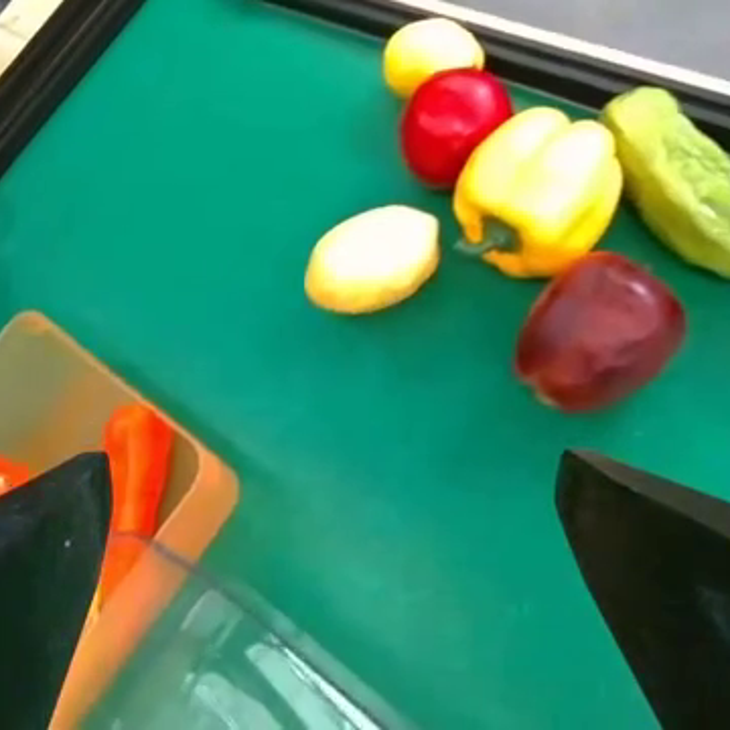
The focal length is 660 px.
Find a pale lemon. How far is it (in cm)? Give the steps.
Position in the image: (374, 258)
Edges: (304, 284), (439, 239)
Size in the image = √((439 - 304)² + (284 - 239)²) = 142 px
Actual size ≈ 8.0 cm
Distance from the camera = focal length × actual size / size in the image = 660 × 8.0 / 142 = 37.2 cm
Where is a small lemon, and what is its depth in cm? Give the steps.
Position in the image: (436, 49)
Edges: (384, 72), (471, 34)
Size in the image = √((471 - 384)² + (72 - 34)²) = 95 px
Actual size ≈ 5.7 cm
Distance from the camera = focal length × actual size / size in the image = 660 × 5.7 / 95 = 39.6 cm
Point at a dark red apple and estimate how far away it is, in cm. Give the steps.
Position in the image: (603, 331)
Edges: (538, 394), (654, 278)
Size in the image = √((654 - 538)² + (394 - 278)²) = 164 px
Actual size ≈ 7.5 cm
Distance from the camera = focal length × actual size / size in the image = 660 × 7.5 / 164 = 30.2 cm
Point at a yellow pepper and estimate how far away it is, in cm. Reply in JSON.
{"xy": [546, 187], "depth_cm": 32.6}
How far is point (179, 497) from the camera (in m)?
0.40
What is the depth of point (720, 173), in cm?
32.2
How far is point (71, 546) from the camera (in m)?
0.09
